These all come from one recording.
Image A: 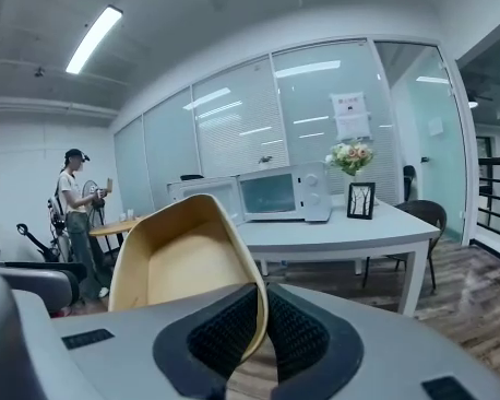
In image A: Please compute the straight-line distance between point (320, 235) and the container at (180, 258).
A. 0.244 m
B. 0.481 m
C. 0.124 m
B.
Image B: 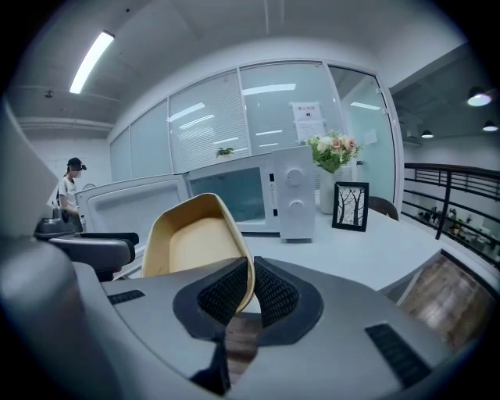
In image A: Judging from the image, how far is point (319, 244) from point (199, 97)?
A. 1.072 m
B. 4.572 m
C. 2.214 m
C.
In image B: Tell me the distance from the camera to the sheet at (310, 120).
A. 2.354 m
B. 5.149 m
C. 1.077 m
C.
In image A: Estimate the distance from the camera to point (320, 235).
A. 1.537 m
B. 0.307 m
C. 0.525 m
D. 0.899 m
C.
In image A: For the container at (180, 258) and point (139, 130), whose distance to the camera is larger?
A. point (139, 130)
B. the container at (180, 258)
A.
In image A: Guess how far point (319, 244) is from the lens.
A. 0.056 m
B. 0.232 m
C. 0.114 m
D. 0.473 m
D.
